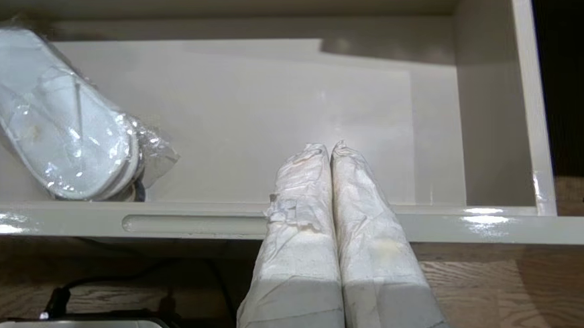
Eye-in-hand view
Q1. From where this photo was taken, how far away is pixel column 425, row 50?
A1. 538 millimeters

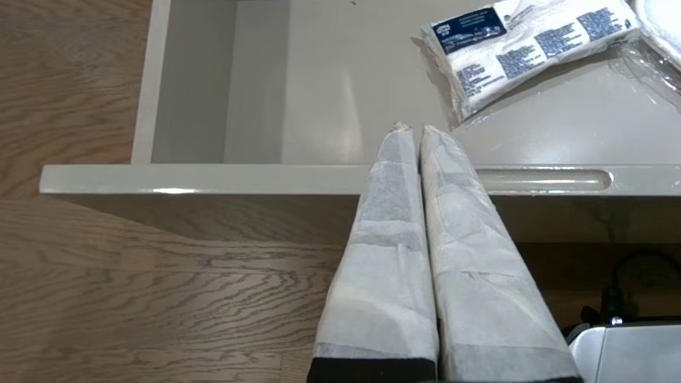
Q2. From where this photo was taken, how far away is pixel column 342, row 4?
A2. 569 millimeters

